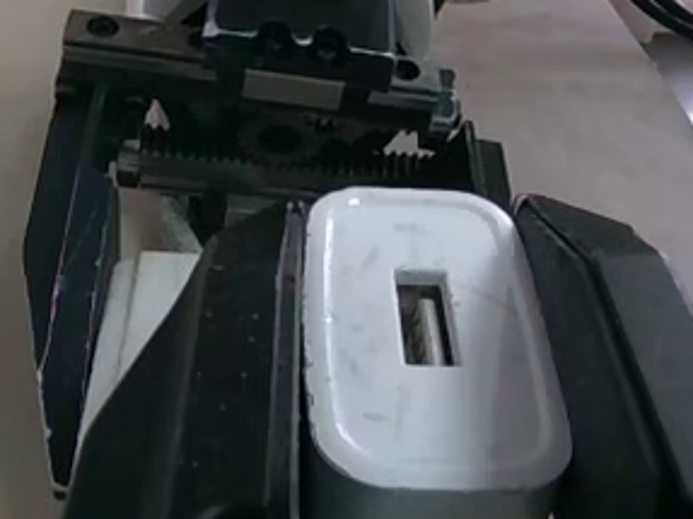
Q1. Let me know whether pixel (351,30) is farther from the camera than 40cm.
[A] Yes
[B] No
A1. B

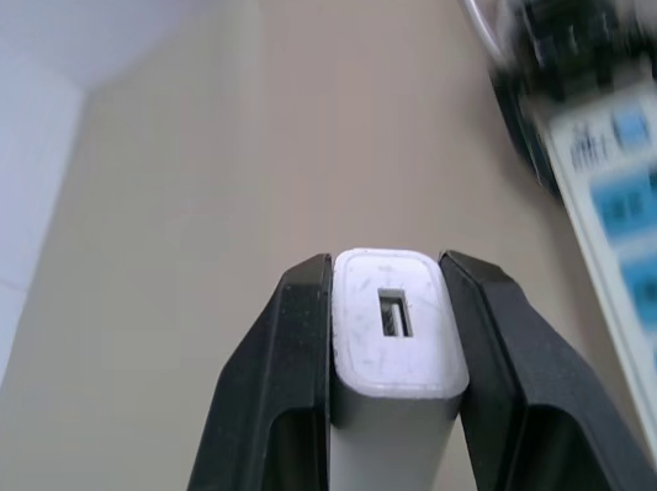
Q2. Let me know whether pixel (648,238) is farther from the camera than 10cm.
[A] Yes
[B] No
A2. A

